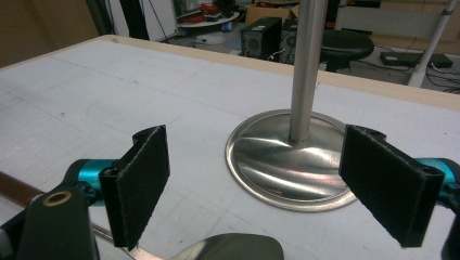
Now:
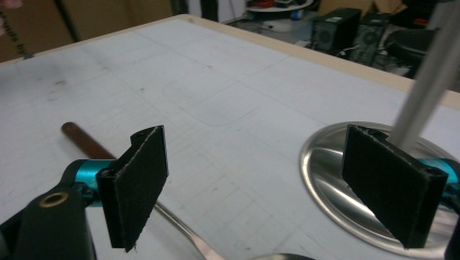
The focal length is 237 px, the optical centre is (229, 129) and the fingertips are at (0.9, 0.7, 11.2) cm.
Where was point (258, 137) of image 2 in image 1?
[186, 139]
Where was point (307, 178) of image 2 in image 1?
[232, 166]
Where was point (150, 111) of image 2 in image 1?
[72, 133]
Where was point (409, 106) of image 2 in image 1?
[297, 87]
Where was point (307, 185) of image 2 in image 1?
[233, 173]
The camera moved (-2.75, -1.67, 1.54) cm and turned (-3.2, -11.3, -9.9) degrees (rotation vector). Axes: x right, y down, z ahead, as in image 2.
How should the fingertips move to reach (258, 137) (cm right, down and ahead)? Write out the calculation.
Same point in image 1: (186, 139)
Lens distortion: small
Corrected for the turn = (186, 139) rotated by (3.2, 11.3, 9.9) degrees = (233, 122)
Disparity in x = 233 − 258 = -25 px
Pixels from centre = 233 − 229 = 4 px
Depth = (focal length × move right − pixels from centre × move ahead) / disparity = (237 × (-2.75) − 4 × 1.54) / (-25) = (-651.75 − 6.16) / (-25) = -657.91 / (-25) = 26.3 cm
Right of the camera = (x − centre x) × depth / focal length = (258 − 229) × 26.3 / 237 = 3.2 cm
Down from the camera = (y − centre y) × depth / focal length = (137 − 129) × 26.3 / 237 = 0.9 cm
Offset = (right, down, depth) − fingertips = (3.2, 0.9, 26.3) − (0.9, 0.7, 11.2) = (2.3, 0.2, 15.1) cm
Between the fingers? no
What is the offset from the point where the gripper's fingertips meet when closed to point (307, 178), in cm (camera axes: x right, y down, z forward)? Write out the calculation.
Same point in image 1: (232, 166)
Lens distortion: small
Corrected for the turn = (232, 166) rotated by (3.2, 11.3, 9.9) degrees = (274, 157)
Disparity in x = 274 − 307 = -33 px
Pixels from centre = 274 − 229 = 45 px
Depth = (focal length × move right − pixels from centre × move ahead) / disparity = (237 × (-2.75) − 45 × 1.54) / (-33) = (-651.75 − 69.3) / (-33) = -721.05 / (-33) = 21.8 cm
Right of the camera = (x − centre x) × depth / focal length = (307 − 229) × 21.8 / 237 = 7.2 cm
Down from the camera = (y − centre y) × depth / focal length = (178 − 129) × 21.8 / 237 = 4.5 cm
Offset = (right, down, depth) − fingertips = (7.2, 4.5, 21.8) − (0.9, 0.7, 11.2) = (6.3, 3.8, 10.6) cm
Between the fingers? no
